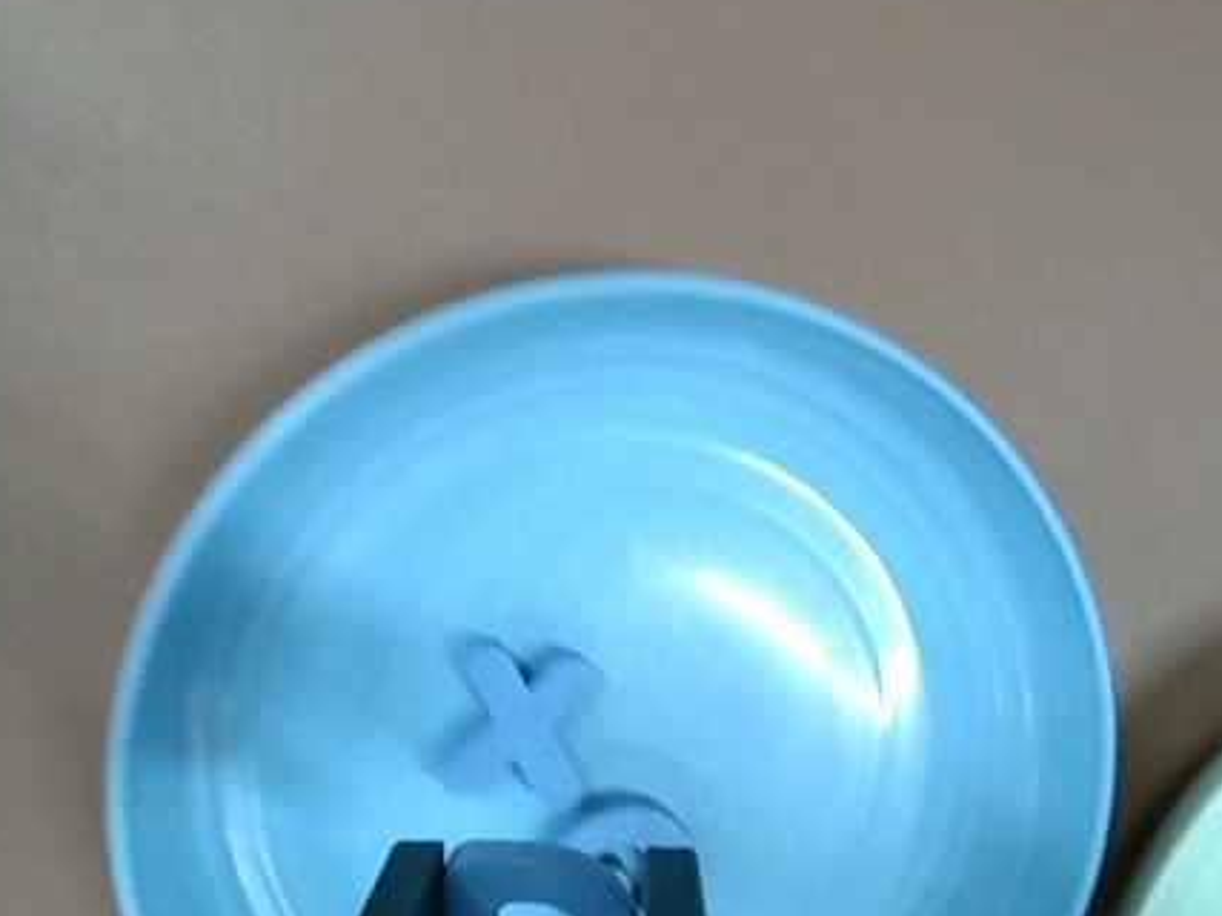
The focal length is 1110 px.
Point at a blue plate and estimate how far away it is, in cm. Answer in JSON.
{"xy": [691, 482], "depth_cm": 22.7}
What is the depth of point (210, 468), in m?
0.219
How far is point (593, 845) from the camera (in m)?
0.228
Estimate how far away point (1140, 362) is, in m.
0.247
